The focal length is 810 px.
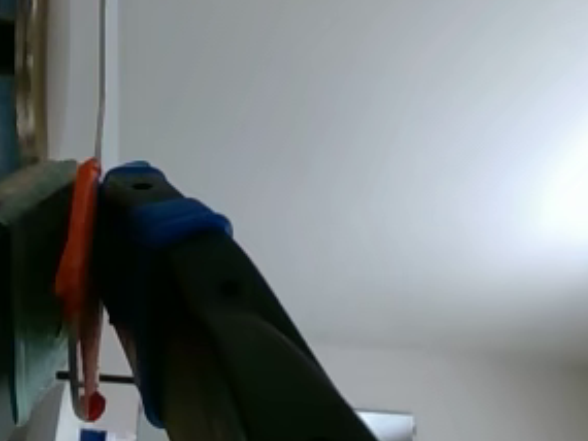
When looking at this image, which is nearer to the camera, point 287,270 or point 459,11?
point 459,11

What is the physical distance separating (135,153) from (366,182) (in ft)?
1.651

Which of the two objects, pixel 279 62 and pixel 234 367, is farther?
pixel 279 62

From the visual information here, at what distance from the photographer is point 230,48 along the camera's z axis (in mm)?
1404

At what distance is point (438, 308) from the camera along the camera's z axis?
2.379 metres

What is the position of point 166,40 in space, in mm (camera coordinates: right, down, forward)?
(-223, -316, 1383)

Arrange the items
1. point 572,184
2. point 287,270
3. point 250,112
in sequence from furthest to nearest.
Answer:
point 287,270 > point 572,184 > point 250,112

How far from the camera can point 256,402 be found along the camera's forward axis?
0.242 ft

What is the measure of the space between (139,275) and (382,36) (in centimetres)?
133.6

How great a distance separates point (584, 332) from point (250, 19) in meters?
1.630

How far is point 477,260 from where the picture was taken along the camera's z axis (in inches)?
83.47

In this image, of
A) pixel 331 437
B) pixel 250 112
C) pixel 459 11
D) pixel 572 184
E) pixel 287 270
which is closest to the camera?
pixel 331 437

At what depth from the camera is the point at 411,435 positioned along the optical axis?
2.600m

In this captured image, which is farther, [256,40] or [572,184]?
[572,184]

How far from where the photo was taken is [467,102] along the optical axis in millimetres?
1546

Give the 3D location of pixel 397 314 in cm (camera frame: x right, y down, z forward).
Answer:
(29.0, 26.9, 243.3)

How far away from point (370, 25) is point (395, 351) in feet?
5.050

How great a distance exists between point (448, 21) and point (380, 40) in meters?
0.114

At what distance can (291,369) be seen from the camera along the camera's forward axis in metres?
0.079

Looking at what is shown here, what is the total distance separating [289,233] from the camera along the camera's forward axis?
2001mm

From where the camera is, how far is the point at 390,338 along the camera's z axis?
2601mm

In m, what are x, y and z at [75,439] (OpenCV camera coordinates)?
(-0.622, 0.626, 2.271)

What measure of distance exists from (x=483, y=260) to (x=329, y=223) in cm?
43.1
